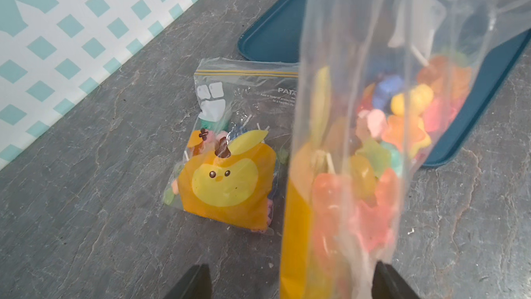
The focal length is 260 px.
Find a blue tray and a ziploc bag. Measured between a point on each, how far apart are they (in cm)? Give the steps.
Blue tray: pixel (268, 43), depth ≈ 46.4 cm
Ziploc bag: pixel (227, 180), depth ≈ 30.4 cm
Offset across the image ≈ 20.2 cm
Depth offset = 46.4 − 30.4 = 16.0 cm
Total distance = √(offset across the image² + depth offset²) = √(20.2² + 16.0²) = 25.8 cm
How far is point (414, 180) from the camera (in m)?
0.294
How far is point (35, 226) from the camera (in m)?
0.395
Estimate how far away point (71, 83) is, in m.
0.530
